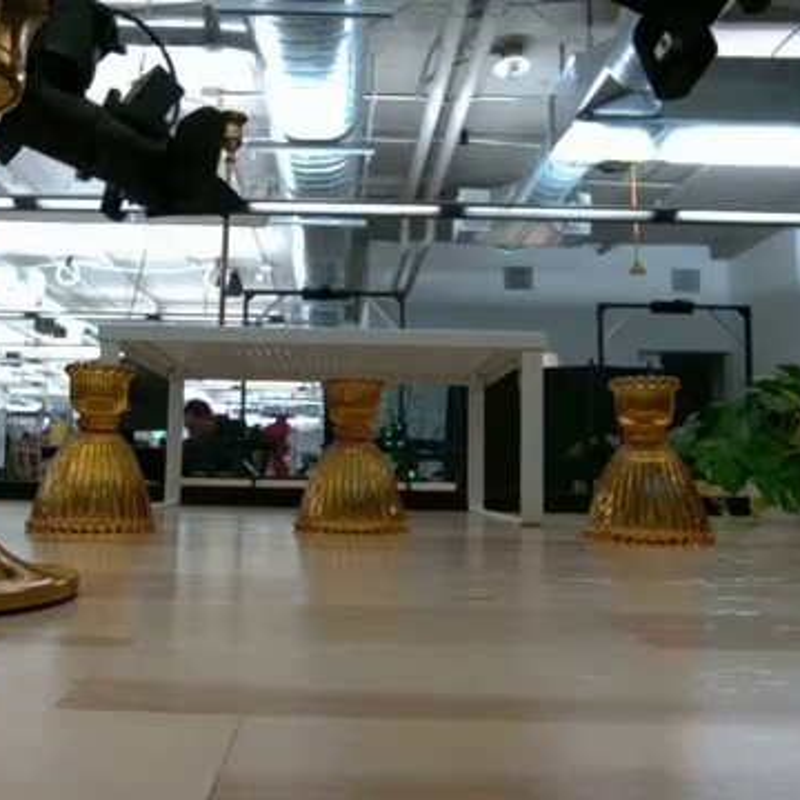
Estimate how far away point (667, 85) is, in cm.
46.5
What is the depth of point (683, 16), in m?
0.415
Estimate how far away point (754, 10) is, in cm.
41.6
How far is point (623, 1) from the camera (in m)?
0.413
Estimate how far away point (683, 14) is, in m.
0.414
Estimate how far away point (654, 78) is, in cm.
48.0
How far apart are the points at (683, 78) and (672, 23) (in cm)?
4.8
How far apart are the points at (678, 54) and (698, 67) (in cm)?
3.1
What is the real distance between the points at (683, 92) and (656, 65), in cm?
2.7
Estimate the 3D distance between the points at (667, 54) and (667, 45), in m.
0.008
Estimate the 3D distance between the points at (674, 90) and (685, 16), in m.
0.060
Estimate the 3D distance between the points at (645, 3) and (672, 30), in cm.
2.7
